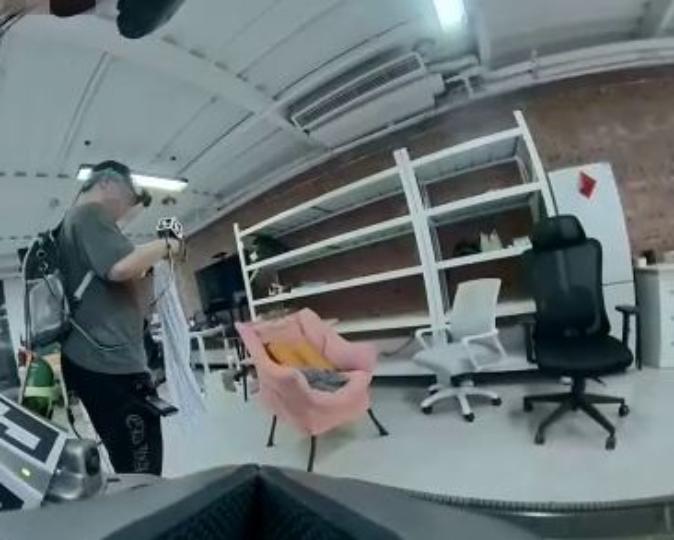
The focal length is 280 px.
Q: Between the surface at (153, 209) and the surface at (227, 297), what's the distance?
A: Around 1.64 meters
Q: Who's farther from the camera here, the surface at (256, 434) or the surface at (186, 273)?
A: The surface at (186, 273)
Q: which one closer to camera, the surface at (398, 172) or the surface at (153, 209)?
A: The surface at (398, 172)
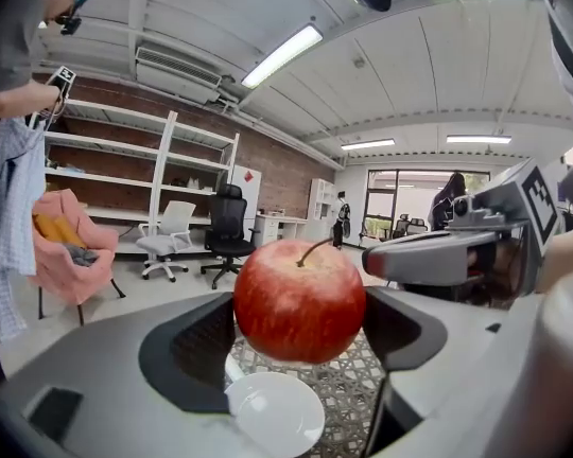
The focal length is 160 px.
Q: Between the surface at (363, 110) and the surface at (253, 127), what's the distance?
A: Around 1.88 meters
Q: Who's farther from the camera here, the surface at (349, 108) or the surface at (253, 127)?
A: The surface at (253, 127)
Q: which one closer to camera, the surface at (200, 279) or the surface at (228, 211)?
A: The surface at (200, 279)
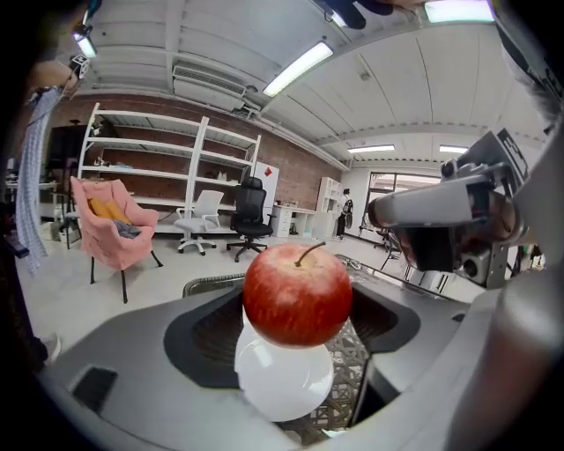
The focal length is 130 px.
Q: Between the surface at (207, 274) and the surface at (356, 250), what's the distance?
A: Around 2.89 meters
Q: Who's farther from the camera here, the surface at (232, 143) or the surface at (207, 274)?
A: The surface at (232, 143)
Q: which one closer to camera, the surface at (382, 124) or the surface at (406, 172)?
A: The surface at (382, 124)
